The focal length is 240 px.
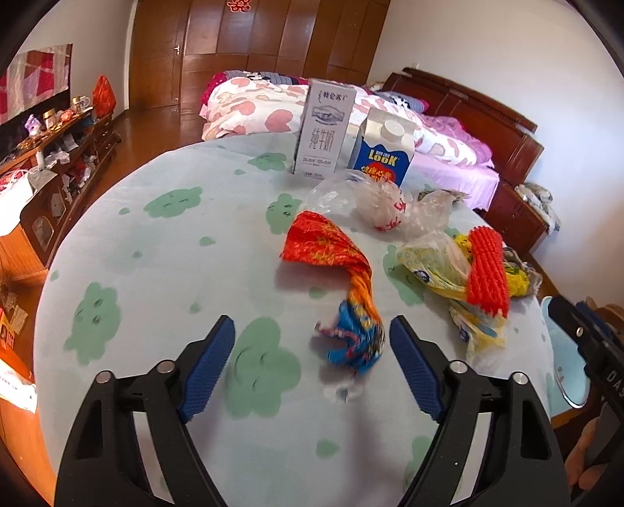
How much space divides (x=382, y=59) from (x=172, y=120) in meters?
3.036

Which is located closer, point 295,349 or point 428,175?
point 295,349

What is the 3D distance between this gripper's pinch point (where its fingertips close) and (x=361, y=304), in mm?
45

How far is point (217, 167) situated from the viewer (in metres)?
0.276

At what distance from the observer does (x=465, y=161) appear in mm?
1195

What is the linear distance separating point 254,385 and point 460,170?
153.6cm

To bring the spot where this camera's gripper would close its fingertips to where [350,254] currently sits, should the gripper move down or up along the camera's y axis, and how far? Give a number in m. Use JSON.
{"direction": "up", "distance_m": 0.036}

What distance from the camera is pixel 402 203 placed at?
0.235m

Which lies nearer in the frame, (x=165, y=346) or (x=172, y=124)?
(x=165, y=346)

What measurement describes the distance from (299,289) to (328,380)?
0.238 ft

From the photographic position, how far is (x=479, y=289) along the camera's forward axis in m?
0.159

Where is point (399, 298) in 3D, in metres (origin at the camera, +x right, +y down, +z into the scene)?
(0.075, 0.036, 0.195)

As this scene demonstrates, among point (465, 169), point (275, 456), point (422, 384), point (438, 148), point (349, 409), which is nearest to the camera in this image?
point (422, 384)

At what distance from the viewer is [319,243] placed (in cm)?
18.5

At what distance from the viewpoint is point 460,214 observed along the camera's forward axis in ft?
1.055

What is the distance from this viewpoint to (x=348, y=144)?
0.406 metres

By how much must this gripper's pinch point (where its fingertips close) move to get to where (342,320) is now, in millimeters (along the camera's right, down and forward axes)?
(20, 6, 20)

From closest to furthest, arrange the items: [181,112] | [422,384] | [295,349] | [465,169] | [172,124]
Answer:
[422,384] → [295,349] → [465,169] → [172,124] → [181,112]

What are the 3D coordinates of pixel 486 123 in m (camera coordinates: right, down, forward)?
(1.564, -1.187, 1.479)

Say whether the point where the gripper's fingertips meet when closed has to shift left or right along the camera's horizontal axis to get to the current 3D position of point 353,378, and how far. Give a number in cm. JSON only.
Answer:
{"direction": "right", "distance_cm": 2.7}

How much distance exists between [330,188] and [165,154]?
24.5cm

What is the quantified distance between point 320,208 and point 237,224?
0.304 ft

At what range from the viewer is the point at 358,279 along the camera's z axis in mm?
179

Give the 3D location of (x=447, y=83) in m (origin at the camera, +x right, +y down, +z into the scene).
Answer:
(1.438, -1.844, 1.758)

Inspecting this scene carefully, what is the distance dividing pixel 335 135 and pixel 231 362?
26.9 cm

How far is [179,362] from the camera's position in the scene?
73 millimetres
